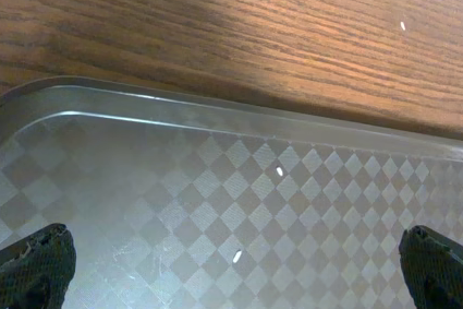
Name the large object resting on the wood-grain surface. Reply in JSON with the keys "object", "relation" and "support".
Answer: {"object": "grey tray with a diamond pattern", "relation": "on", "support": "wood-grain surface"}
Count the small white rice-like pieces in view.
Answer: Three
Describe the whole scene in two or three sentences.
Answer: A grey, metallic-looking tray with a raised rim and a checkered diamond pattern sits on a brown wood-grain surface. A few small white pieces that look like grains of rice are scattered on the tray and the wood. The dark tips of a gripper show at the lower left and right edges.
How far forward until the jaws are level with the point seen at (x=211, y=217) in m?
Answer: 0.082 m
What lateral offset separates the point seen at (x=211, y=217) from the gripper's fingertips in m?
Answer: left by 0.013 m
